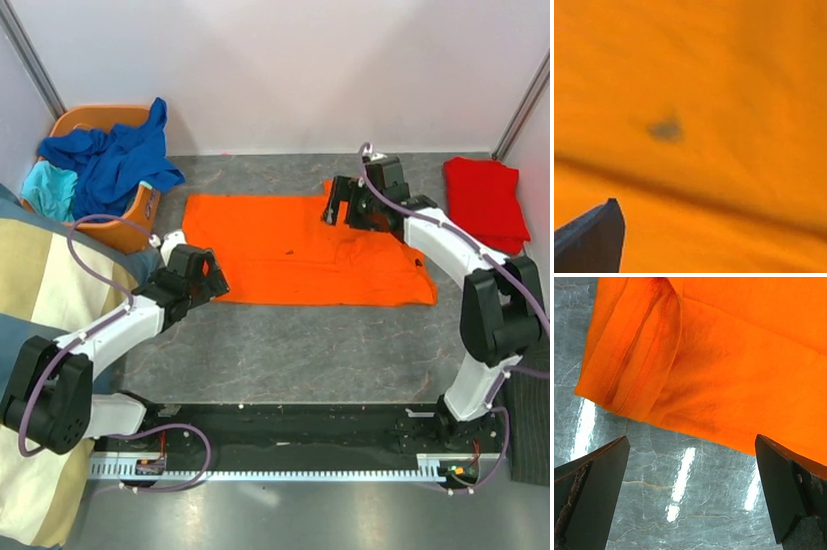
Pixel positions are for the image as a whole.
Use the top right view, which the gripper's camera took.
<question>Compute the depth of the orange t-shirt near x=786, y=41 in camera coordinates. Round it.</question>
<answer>Roughly 26 centimeters.</answer>
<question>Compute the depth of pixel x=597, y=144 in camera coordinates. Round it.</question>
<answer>Roughly 33 centimeters.</answer>
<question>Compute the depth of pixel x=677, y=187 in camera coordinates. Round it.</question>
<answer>Roughly 30 centimeters.</answer>
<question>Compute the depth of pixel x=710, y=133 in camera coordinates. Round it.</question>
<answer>Roughly 29 centimeters.</answer>
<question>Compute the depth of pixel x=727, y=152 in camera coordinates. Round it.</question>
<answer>Roughly 29 centimeters.</answer>
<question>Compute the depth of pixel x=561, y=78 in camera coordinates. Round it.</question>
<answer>Roughly 34 centimeters.</answer>
